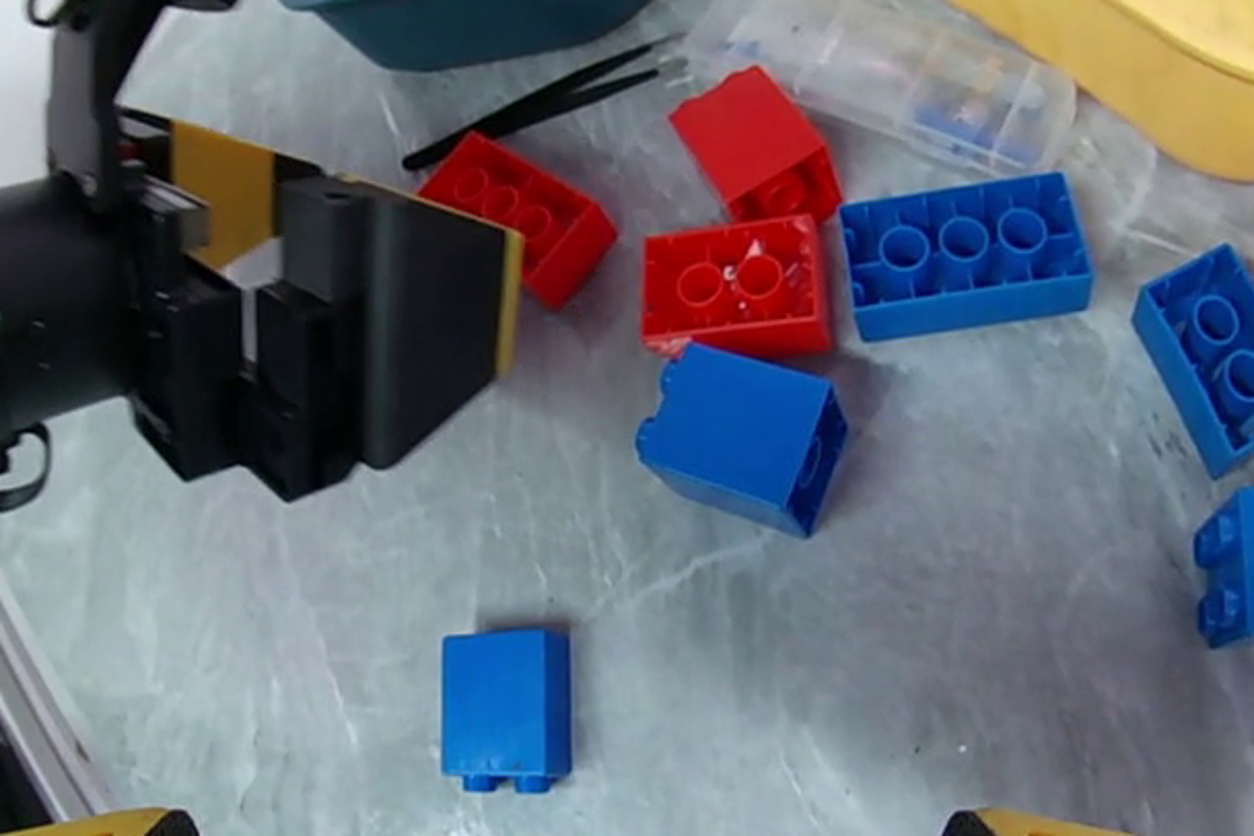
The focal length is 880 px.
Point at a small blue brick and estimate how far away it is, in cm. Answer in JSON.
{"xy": [507, 686], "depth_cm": 21.8}
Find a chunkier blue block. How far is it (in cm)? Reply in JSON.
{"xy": [1234, 377], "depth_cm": 15.8}
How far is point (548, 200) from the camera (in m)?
0.267
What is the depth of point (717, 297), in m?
0.221
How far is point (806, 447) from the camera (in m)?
0.188
